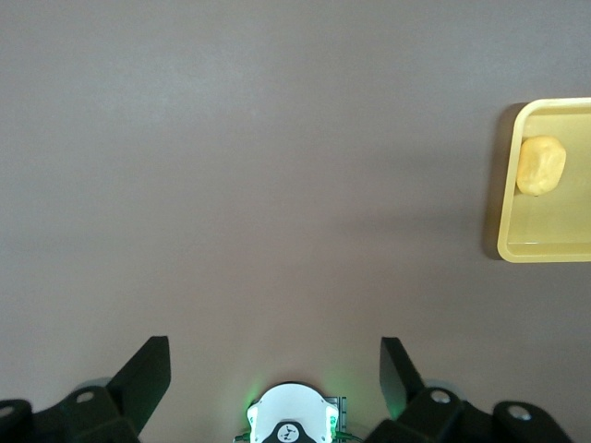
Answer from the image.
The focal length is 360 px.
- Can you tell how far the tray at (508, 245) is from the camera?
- 0.605 m.
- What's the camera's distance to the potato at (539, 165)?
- 0.538 m.
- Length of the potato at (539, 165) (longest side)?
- 0.092 m.
